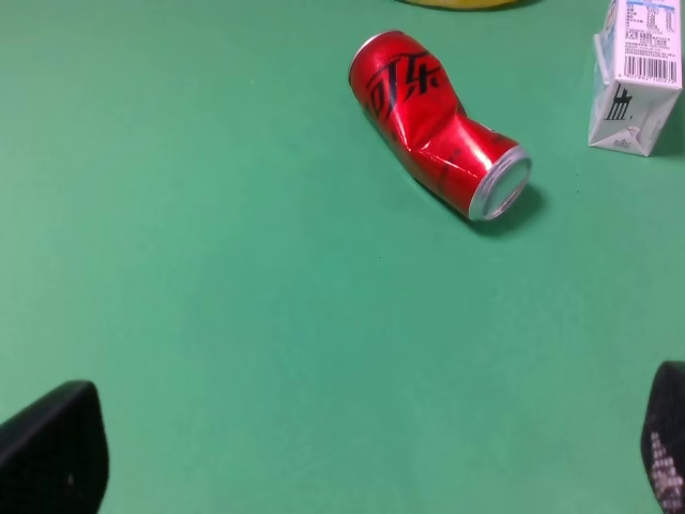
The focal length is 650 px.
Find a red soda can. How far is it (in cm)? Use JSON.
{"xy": [476, 168], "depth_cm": 38.0}
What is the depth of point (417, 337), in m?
0.38
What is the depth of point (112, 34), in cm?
51.7
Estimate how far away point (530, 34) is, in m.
0.52
